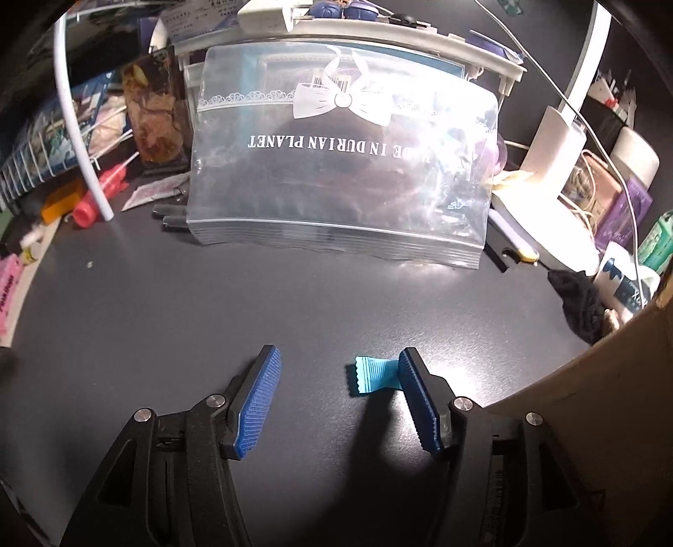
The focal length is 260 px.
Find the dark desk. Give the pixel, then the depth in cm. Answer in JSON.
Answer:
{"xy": [168, 328], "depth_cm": 13.3}

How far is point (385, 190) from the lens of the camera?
0.538 ft

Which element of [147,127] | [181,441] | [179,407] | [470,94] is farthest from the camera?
[147,127]

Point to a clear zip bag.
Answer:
(340, 168)

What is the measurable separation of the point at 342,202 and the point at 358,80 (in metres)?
0.091

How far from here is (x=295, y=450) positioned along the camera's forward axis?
103 millimetres

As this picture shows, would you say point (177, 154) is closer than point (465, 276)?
No

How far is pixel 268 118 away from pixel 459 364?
19.7 centimetres

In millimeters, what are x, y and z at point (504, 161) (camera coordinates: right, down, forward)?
(191, -142, 223)

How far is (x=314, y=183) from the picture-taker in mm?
162

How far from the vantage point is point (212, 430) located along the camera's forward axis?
6.4 cm

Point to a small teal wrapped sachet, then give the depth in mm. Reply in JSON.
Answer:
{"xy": [372, 376], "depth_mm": 124}

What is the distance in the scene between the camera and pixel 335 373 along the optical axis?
0.421ft

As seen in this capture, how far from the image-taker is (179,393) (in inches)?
4.40

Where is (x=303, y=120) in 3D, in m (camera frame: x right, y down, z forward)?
(-0.021, -0.110, 0.145)

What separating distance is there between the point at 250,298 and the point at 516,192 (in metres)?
0.281

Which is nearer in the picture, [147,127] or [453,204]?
[453,204]

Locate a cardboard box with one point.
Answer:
(610,378)

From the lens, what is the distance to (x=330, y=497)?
9.0 cm

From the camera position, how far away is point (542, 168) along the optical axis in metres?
0.204

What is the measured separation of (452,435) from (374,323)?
8.7 centimetres
